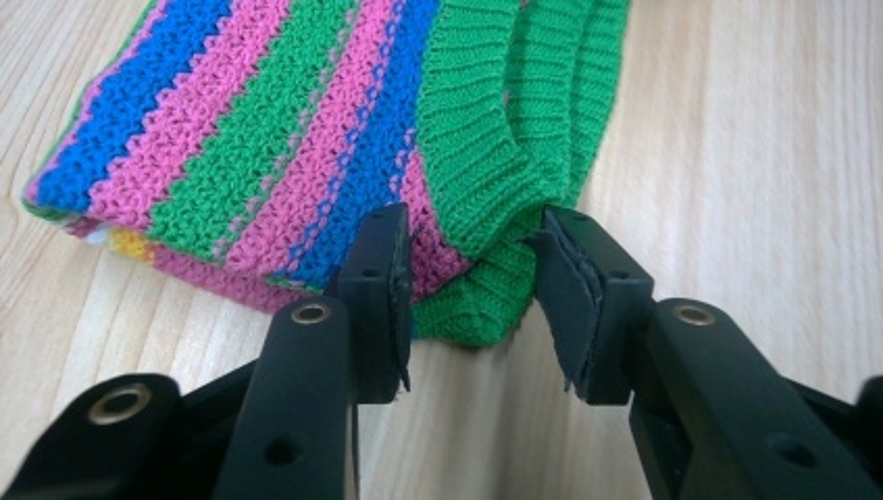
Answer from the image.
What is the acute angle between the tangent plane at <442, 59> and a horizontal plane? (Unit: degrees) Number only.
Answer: 13
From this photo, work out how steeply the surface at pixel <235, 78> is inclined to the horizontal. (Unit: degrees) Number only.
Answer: 11
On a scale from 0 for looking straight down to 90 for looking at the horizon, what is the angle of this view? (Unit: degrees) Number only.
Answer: 22
